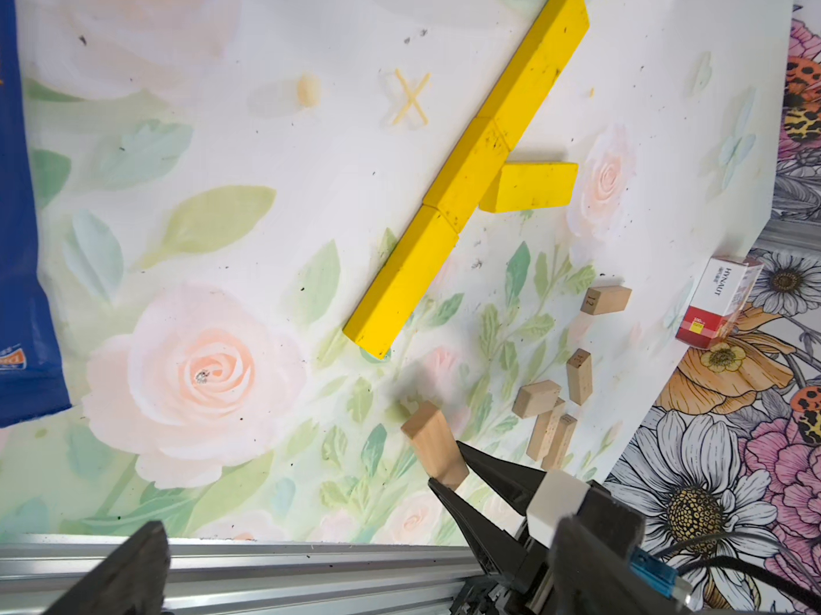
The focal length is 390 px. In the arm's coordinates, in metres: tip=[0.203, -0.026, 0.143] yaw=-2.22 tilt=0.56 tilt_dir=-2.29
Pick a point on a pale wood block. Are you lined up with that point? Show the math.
Pale wood block: at (429, 432)
Where the gripper would land: (220, 314)
Gap right in the image ≈ 0.124 m
Gap up in the image ≈ -0.115 m
Image right, in the arm's axes = (cos(yaw), sin(yaw)) = (cos(-2.22), sin(-2.22)) = (-0.605, -0.797)
Image up, in the arm's axes = (-sin(yaw), cos(yaw)) = (0.797, -0.605)
Move = gap right * image right + gap up * image up = 0.124 * (-0.605, -0.797) + (-0.115) * (0.797, -0.605) = (-0.167, -0.029) m
New position = tip + move = (0.203, -0.026) + (-0.167, -0.029) = (0.036, -0.055) m
Distance to move = sqrt((-0.167)^2 + (-0.029)^2) = 0.169 m
Lined up (within 0.02 m)? 0.169 >= 0.02, so no
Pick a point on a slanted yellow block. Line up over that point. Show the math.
Slanted yellow block: at (479, 154)
Where the gripper would land: (220, 314)
Gap right in the image ≈ 0.162 m
Gap up in the image ≈ 0.060 m
Image right, in the arm's axes = (cos(yaw), sin(yaw)) = (cos(-2.22), sin(-2.22)) = (-0.605, -0.797)
Image up, in the arm's axes = (-sin(yaw), cos(yaw)) = (0.797, -0.605)
Move = gap right * image right + gap up * image up = 0.162 * (-0.605, -0.797) + 0.060 * (0.797, -0.605) = (-0.050, -0.165) m
New position = tip + move = (0.203, -0.026) + (-0.050, -0.165) = (0.153, -0.191) m
Distance to move = sqrt((-0.050)^2 + (-0.165)^2) = 0.172 m
Already lined up (within 0.02 m)? 0.172 >= 0.02, so no
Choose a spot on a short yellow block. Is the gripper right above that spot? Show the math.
Short yellow block: at (560, 25)
Where the gripper would land: (220, 314)
Gap right in the image ≈ 0.220 m
Gap up in the image ≈ 0.123 m
Image right, in the arm's axes = (cos(yaw), sin(yaw)) = (cos(-2.22), sin(-2.22)) = (-0.605, -0.797)
Image up, in the arm's axes = (-sin(yaw), cos(yaw)) = (0.797, -0.605)
Move = gap right * image right + gap up * image up = 0.220 * (-0.605, -0.797) + 0.123 * (0.797, -0.605) = (-0.035, -0.250) m
New position = tip + move = (0.203, -0.026) + (-0.035, -0.250) = (0.168, -0.276) m
Distance to move = sqrt((-0.035)^2 + (-0.250)^2) = 0.252 m
Lined up (within 0.02 m)? 0.252 >= 0.02, so no
